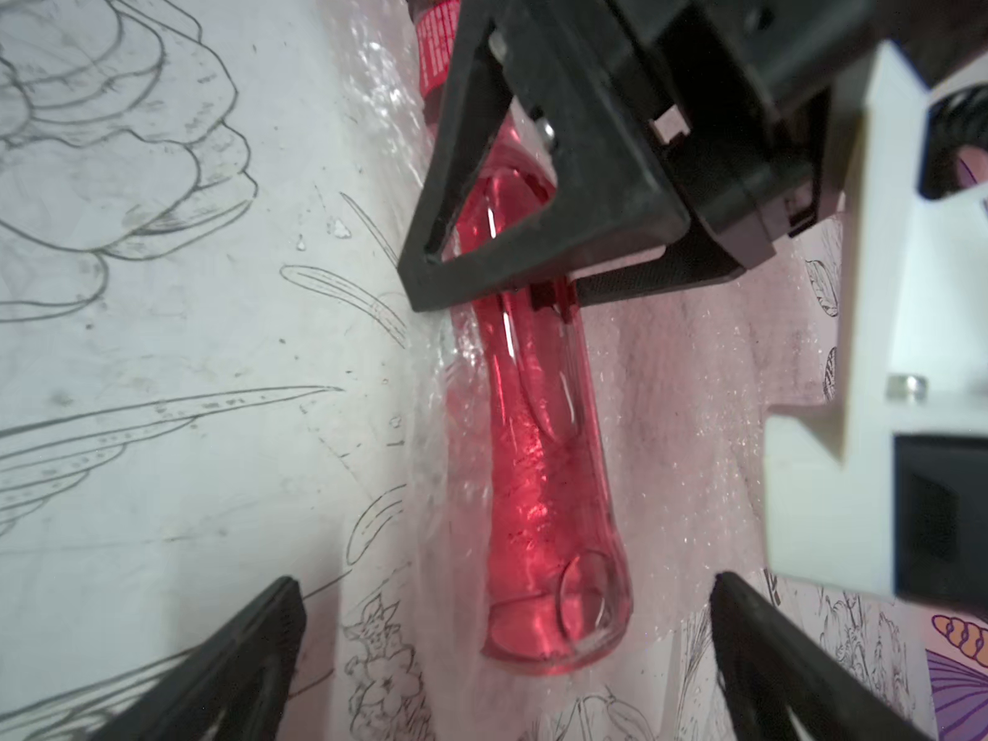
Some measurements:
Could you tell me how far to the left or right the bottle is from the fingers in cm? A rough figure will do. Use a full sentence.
The left-right offset of the bottle with respect to the end effector is 2cm to the right.
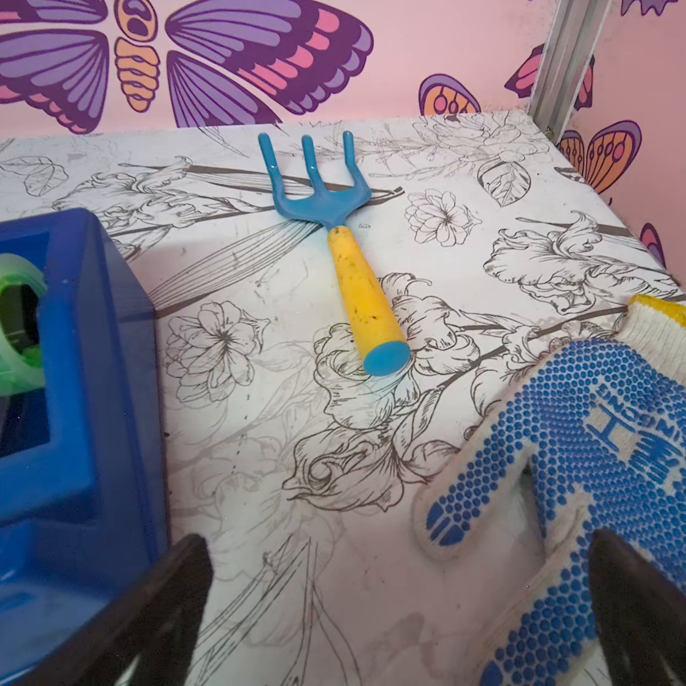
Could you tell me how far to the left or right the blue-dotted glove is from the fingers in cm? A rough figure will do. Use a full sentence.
The left-right offset of the blue-dotted glove with respect to the end effector is 11cm to the right.
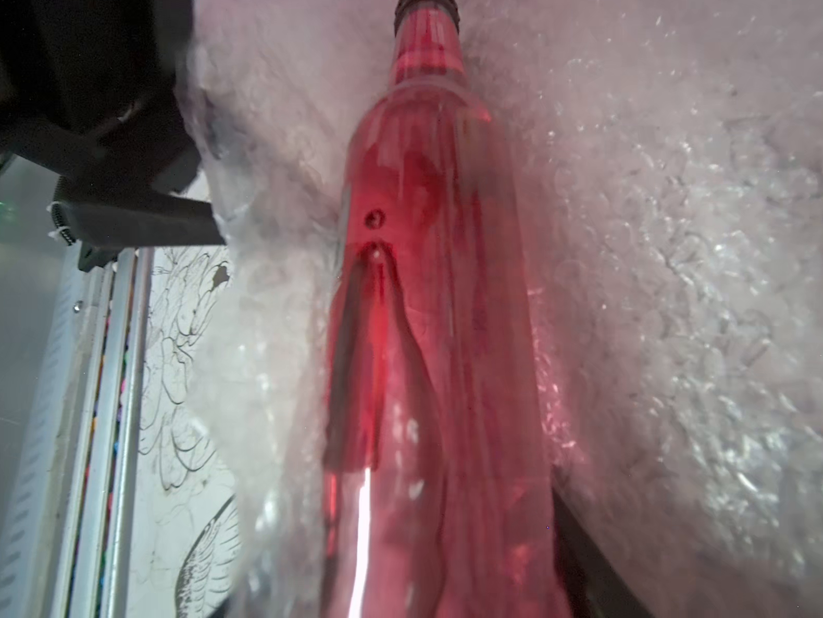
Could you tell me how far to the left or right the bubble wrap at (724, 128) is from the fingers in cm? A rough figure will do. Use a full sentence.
The left-right offset of the bubble wrap with respect to the end effector is 9cm to the right.
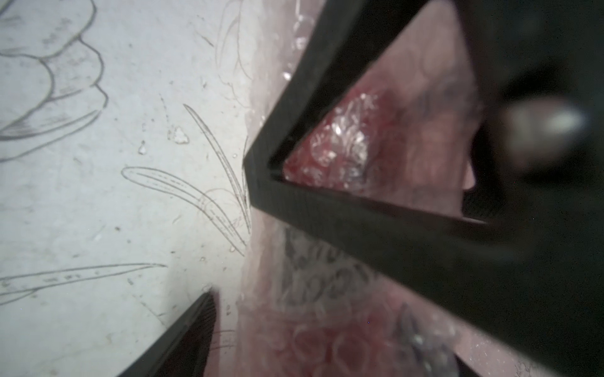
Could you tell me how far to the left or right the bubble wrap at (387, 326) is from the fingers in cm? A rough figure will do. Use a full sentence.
The left-right offset of the bubble wrap with respect to the end effector is 3cm to the right.
